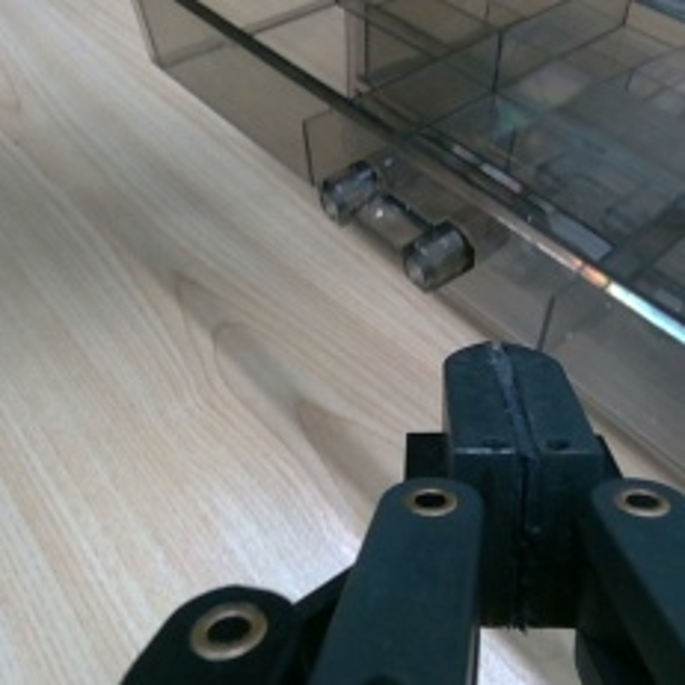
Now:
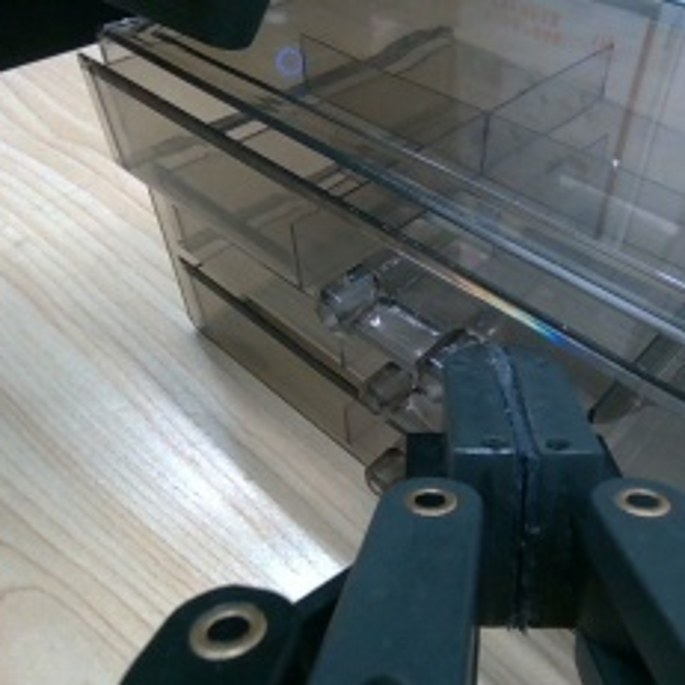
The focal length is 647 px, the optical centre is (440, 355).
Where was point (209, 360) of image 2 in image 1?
hidden
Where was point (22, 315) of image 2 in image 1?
[202, 141]
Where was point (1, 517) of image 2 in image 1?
[210, 277]
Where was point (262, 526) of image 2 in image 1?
[419, 303]
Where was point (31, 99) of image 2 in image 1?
out of view
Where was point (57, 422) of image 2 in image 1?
[244, 218]
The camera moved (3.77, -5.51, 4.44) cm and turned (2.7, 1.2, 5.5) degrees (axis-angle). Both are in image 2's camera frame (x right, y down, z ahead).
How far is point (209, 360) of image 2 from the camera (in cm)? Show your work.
In image 1: hidden, so can't triangulate
Depth: about 22.5 cm
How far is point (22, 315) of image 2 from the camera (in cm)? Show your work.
In image 1: (202, 141)
Lens distortion: small
Without the rotation = (202, 141) rotated by (-2.7, -1.2, -5.5) degrees = (172, 197)
Parallax in x = 172 - 22 = 150 px
Pixels from centre = 172 - 440 = -268 px
Depth = (focal length * move right - pixels from centre * move ahead) / parallax = (647 * 3.77 - (-268) * 4.44) / 150 = (2439.19 - (-1189.92)) / 150 = 3629.11 / 150 = 24.2 cm
